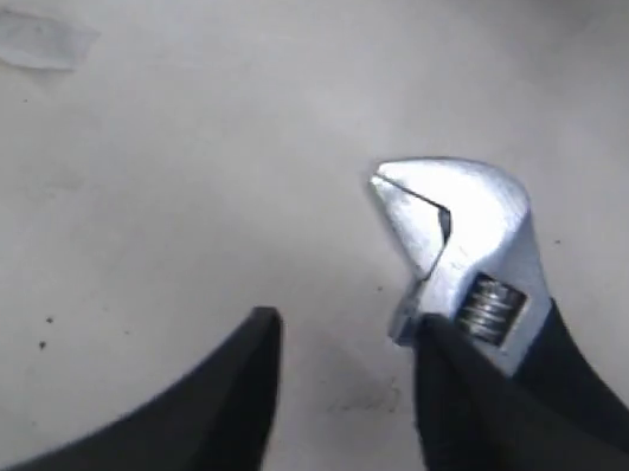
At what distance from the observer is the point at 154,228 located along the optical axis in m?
0.159

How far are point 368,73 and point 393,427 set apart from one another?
0.099 metres

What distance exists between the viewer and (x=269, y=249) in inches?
6.34

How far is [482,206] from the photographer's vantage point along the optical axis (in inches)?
6.25

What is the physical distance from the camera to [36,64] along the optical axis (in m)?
0.153

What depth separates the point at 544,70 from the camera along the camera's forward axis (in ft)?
0.521

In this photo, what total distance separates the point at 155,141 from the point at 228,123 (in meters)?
0.020

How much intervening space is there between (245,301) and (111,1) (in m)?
0.086

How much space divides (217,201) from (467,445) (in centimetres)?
10.2

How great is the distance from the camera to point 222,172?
0.158 metres

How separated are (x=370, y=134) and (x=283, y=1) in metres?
0.042

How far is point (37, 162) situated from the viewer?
155mm

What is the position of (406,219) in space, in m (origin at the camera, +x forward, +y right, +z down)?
(0.159, 0.025, -0.004)

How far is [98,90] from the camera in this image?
15.4 cm

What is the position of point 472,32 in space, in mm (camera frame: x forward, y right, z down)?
(157, 43, -56)

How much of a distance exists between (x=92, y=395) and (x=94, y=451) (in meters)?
0.104

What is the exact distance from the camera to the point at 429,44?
0.157m

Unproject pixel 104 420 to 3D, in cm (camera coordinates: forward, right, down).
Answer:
(16.4, -5.7, 5.0)
